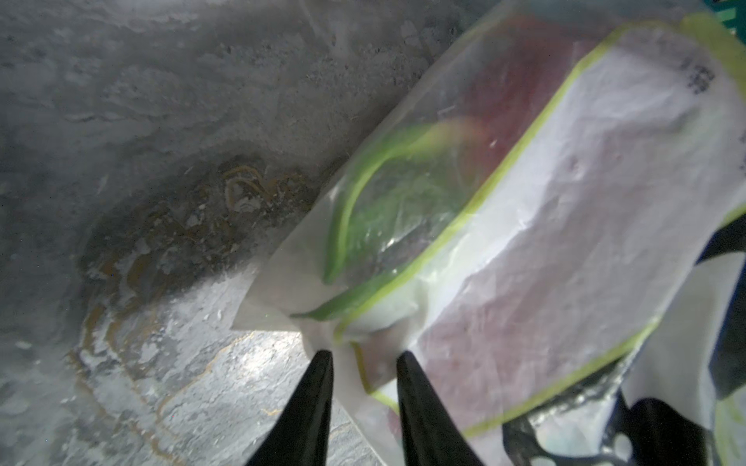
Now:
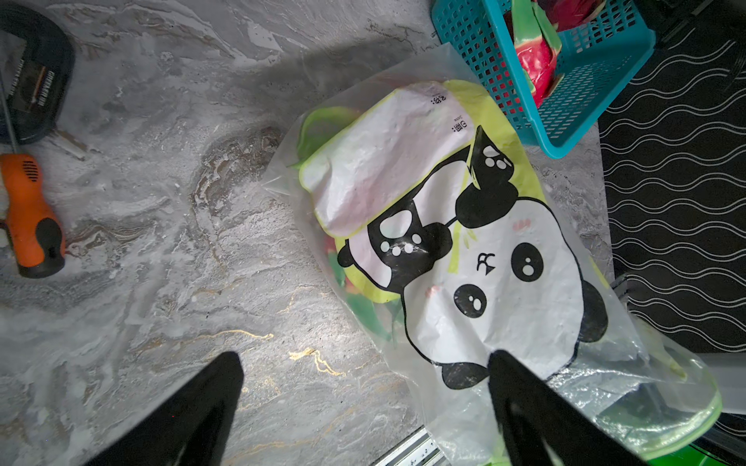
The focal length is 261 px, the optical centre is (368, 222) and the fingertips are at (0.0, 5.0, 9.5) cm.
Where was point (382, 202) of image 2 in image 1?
[545, 372]
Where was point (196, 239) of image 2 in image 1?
[107, 439]
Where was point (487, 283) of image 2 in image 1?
out of view
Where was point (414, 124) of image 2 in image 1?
[633, 159]
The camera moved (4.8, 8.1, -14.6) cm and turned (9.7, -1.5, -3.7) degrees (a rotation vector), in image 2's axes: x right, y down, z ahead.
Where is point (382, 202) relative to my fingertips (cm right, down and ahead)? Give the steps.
Same point in image 1: (545, 372)
Lens distortion: small
Corrected for the turn = (545, 372) rotated by (-9.7, 1.5, 3.7) degrees = (566, 456)
Parallax in y = 456 - 202 = 254 px
Pixels from centre = 456 - 222 = 234 px
Depth = (focal length × move down - pixels from centre × move ahead) / parallax = (261 × 8.1 - 234 × (-14.6)) / 254 = (2114.1 - (-3416.4)) / 254 = 5530.5 / 254 = 21.8 cm
Right of the camera = (x - centre x) × depth / focal length = (382 - 368) × 21.8 / 261 = 1.2 cm
Down from the camera = (y - centre y) × depth / focal length = (202 - 222) × 21.8 / 261 = -1.7 cm
Offset = (right, down, depth) - fingertips = (1.2, -1.7, 21.8) - (0.0, 5.0, 9.5) = (1.2, -6.7, 12.3) cm
Is that point where the fingertips would close? no
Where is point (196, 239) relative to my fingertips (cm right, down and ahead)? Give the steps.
Same point in image 1: (107, 439)
Lens distortion: small
Corrected for the turn = (107, 439) rotated by (-9.7, 1.5, 3.7) degrees = (61, 497)
Parallax in y = 497 - 239 = 258 px
Pixels from centre = 497 - 222 = 275 px
Depth = (focal length × move down - pixels from centre × move ahead) / parallax = (261 × 8.1 - 275 × (-14.6)) / 258 = (2114.1 - (-4015)) / 258 = 6129.1 / 258 = 23.8 cm
Right of the camera = (x - centre x) × depth / focal length = (196 - 368) × 23.8 / 261 = -15.7 cm
Down from the camera = (y - centre y) × depth / focal length = (239 - 222) × 23.8 / 261 = 1.6 cm
Offset = (right, down, depth) - fingertips = (-15.7, 1.6, 23.8) - (0.0, 5.0, 9.5) = (-15.7, -3.4, 14.3) cm
Is that point where the fingertips would close? no
